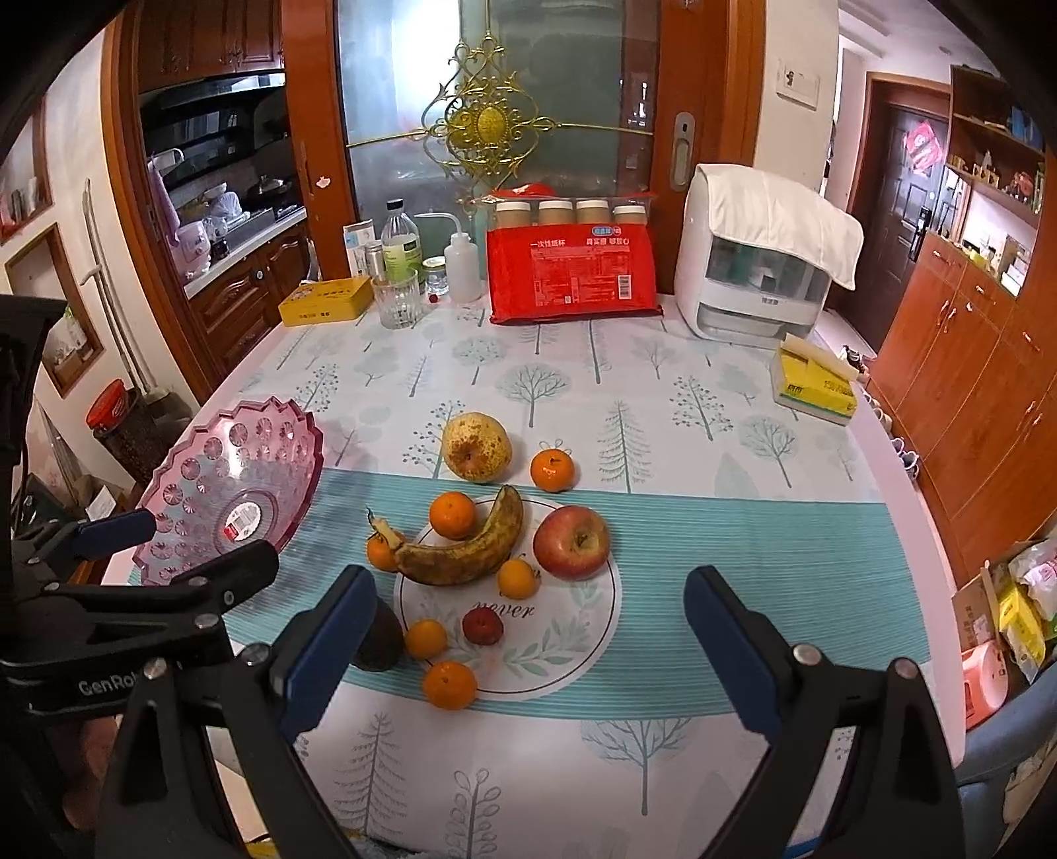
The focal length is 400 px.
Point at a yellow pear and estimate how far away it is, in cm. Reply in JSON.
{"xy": [475, 445], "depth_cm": 38.3}
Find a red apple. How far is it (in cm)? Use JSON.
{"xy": [570, 544], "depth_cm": 31.9}
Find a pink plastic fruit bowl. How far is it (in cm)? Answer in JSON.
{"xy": [244, 478], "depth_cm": 41.2}
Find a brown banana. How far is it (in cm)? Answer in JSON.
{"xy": [464, 561], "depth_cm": 32.9}
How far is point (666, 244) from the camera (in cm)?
65.9
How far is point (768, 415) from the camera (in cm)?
49.6
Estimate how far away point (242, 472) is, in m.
0.414
